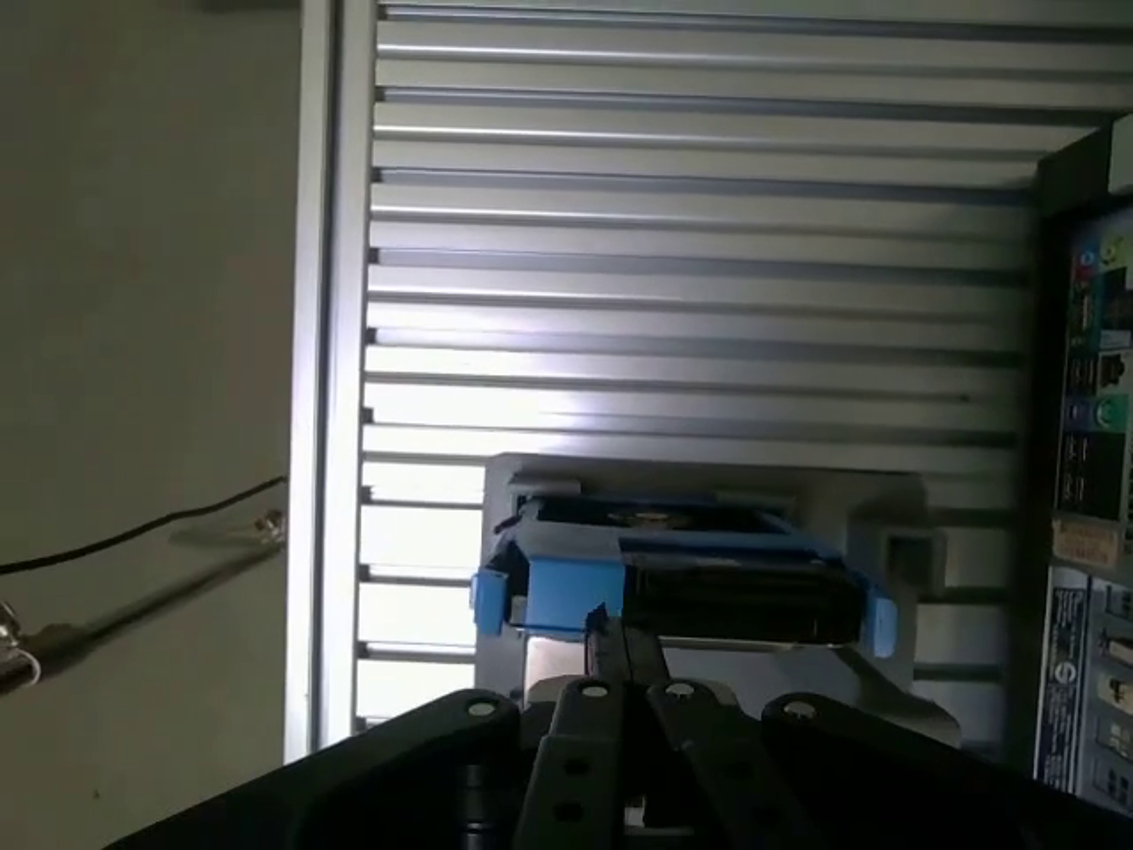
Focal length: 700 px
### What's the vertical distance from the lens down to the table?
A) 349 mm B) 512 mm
A

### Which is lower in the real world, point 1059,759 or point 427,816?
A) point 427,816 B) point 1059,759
B

